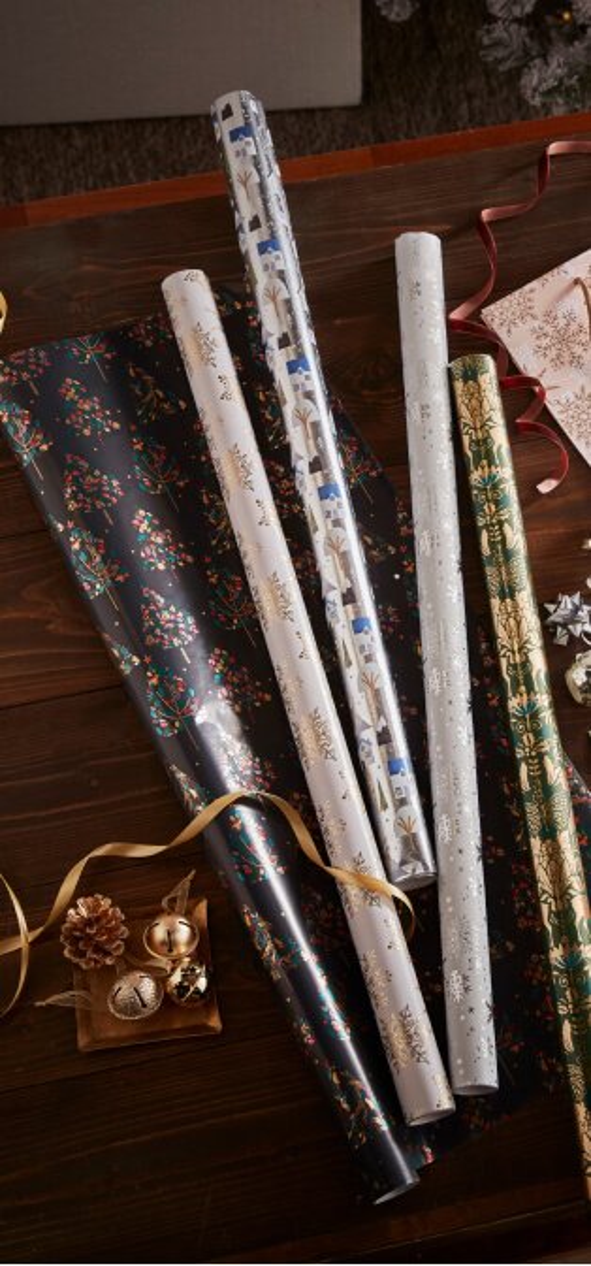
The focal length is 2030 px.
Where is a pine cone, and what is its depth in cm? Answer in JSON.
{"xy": [93, 933], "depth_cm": 161.9}
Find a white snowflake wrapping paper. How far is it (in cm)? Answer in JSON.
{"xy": [305, 701], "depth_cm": 165.3}
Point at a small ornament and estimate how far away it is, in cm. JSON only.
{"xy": [172, 925], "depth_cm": 162.9}
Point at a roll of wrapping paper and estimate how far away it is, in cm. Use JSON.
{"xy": [448, 671], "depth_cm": 167.4}
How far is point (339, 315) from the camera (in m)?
1.820
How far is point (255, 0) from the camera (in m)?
2.220
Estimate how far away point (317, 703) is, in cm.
165.2
